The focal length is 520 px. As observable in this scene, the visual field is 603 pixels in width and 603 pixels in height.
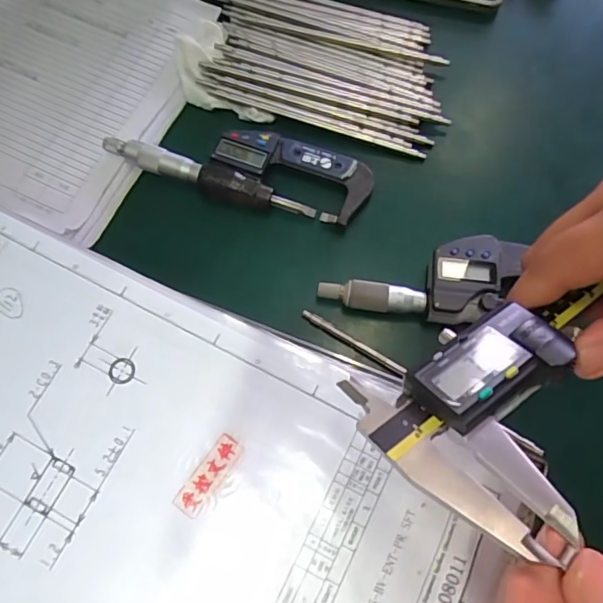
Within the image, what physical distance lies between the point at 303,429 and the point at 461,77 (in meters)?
0.297

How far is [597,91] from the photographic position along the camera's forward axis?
0.382 m

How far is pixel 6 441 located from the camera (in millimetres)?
222

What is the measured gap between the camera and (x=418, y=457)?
17.0 cm

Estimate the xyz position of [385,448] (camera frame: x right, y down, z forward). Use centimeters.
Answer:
(2.8, 4.9, 17.4)

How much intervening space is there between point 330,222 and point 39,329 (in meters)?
0.190

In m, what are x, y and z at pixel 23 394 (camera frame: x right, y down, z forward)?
(-0.123, 0.041, 0.228)

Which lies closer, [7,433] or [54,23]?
[7,433]

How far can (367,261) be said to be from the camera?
14.01 inches

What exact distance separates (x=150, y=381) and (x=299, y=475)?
0.078 metres

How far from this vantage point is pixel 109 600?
0.206 metres

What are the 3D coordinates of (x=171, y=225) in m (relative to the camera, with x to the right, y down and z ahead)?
(-0.093, -0.055, 0.372)

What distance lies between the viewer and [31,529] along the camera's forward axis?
0.212 metres

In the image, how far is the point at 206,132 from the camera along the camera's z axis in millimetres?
384

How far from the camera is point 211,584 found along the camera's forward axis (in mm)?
209

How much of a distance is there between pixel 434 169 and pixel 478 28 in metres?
0.132

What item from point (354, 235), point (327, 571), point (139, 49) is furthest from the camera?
point (139, 49)

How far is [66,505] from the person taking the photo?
216mm

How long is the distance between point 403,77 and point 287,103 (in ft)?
0.295

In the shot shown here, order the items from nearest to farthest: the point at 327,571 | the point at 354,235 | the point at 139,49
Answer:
the point at 327,571 → the point at 354,235 → the point at 139,49

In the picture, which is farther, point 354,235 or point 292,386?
point 354,235

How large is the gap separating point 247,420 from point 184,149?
9.33 inches
